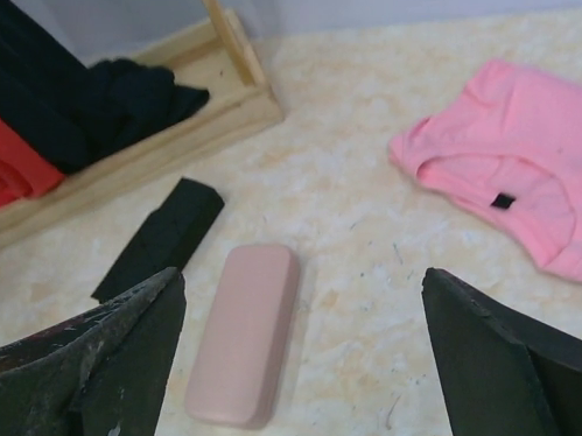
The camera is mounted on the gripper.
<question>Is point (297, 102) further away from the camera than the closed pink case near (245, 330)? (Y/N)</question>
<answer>Y.</answer>
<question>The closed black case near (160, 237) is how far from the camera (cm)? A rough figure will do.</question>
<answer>48 cm, roughly.</answer>
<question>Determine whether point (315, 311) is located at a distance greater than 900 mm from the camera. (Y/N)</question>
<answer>N.</answer>
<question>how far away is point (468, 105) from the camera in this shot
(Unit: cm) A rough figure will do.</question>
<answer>It's roughly 48 cm from the lens.</answer>
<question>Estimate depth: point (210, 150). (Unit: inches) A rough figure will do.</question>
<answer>About 23 in from the camera.</answer>
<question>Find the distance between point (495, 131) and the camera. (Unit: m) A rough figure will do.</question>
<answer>Its depth is about 0.45 m.</answer>
